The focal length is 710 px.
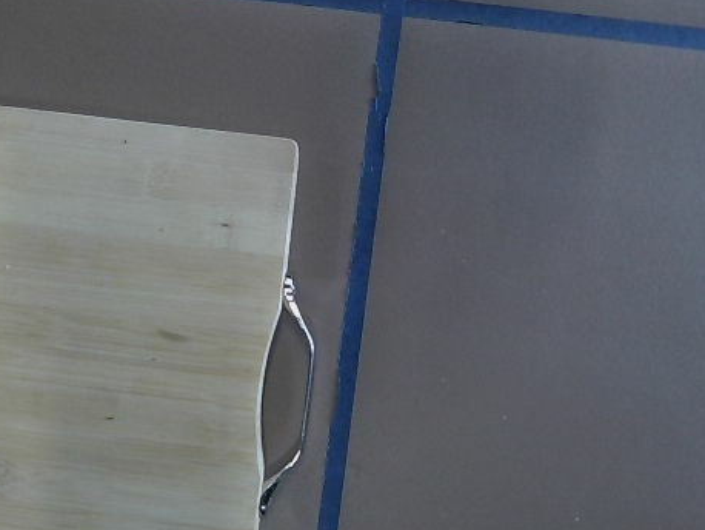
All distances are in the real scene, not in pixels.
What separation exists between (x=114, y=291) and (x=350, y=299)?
11.6 centimetres

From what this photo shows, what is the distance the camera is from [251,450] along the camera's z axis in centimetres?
34.8

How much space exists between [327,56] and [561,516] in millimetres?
259

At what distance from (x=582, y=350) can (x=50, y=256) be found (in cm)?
26.7

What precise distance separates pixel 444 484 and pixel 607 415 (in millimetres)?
89

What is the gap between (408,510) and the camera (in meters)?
0.36

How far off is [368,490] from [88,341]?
0.16 meters

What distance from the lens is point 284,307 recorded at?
0.35 m

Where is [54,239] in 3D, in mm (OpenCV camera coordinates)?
(-145, -12, 342)

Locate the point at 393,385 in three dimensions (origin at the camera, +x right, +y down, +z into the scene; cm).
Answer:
(2.0, 6.1, 35.8)

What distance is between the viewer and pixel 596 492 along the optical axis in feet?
1.18

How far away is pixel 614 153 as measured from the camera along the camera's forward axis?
0.36m

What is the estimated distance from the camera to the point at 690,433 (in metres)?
0.36

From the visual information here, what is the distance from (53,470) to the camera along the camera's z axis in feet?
1.13

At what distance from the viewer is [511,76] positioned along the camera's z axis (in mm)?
356

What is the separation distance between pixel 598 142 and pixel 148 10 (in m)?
0.23

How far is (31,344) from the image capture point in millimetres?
342

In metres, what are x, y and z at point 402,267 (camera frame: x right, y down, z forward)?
(0.025, 0.001, 0.357)
